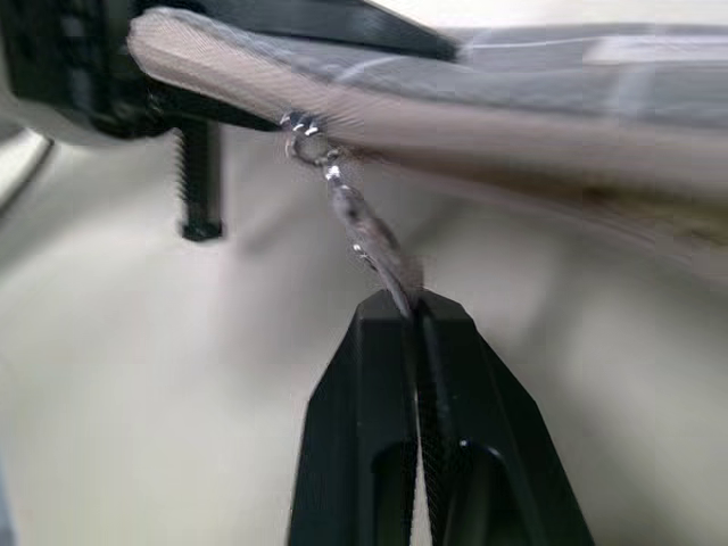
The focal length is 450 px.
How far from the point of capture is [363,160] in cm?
7.7

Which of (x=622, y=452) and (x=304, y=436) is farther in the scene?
(x=622, y=452)

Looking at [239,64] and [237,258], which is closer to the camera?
[239,64]

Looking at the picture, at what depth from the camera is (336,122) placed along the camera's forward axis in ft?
0.245

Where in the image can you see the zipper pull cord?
(364, 233)

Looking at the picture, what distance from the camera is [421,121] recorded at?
6.9 centimetres

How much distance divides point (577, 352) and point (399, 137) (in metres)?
0.064

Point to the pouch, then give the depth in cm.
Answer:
(512, 104), 6.6 cm

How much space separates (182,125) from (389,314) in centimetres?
9.5

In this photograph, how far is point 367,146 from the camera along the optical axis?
7.4 centimetres

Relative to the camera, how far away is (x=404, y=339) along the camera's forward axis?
0.073 meters

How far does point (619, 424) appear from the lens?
88mm

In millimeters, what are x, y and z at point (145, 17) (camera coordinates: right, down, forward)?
(-40, -48, 83)

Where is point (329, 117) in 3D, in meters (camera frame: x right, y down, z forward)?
(-0.005, -0.026, 0.075)

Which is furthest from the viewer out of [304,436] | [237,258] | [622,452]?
[237,258]

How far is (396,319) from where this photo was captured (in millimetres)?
76

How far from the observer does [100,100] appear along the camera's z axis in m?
0.107

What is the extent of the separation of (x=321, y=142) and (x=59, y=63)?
74 millimetres

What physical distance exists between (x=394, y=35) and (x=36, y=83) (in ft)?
0.287
